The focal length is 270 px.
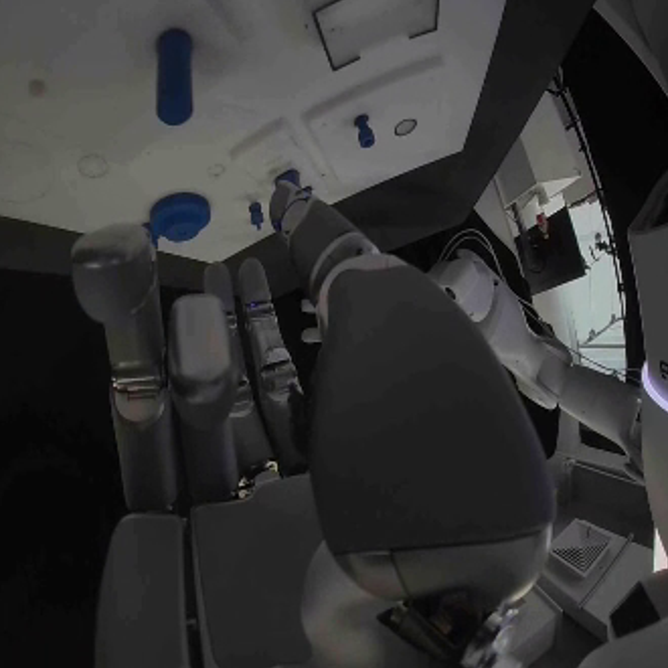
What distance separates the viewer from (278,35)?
112mm

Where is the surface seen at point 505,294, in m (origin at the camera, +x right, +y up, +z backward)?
(0.311, 0.054, -0.440)

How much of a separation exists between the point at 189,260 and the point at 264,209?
14.3cm

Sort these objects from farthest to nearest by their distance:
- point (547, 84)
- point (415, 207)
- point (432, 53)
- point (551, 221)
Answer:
1. point (551, 221)
2. point (415, 207)
3. point (547, 84)
4. point (432, 53)

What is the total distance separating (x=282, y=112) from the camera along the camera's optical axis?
0.552 feet

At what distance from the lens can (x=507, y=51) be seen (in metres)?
0.150

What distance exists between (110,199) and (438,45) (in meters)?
0.264

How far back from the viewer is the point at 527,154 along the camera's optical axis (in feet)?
3.754

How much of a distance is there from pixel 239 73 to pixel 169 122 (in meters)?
0.064

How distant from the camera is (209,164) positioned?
7.35 inches

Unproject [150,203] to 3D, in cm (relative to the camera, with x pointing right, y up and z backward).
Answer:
(-16.1, 9.0, -19.6)

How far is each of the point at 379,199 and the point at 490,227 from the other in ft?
4.337

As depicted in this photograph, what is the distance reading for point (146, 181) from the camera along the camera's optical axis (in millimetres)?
167

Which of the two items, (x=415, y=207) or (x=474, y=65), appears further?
(x=415, y=207)

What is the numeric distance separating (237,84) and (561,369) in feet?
2.106

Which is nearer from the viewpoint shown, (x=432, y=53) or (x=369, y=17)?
(x=369, y=17)

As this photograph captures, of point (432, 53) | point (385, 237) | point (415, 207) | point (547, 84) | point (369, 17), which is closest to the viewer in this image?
point (369, 17)

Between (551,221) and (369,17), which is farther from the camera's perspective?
(551,221)

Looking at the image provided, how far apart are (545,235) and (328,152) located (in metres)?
1.760

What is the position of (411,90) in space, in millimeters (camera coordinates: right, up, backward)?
(61, 150, -173)

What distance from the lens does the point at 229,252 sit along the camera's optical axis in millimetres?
365

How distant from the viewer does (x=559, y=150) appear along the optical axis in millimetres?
1160

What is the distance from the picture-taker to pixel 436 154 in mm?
288
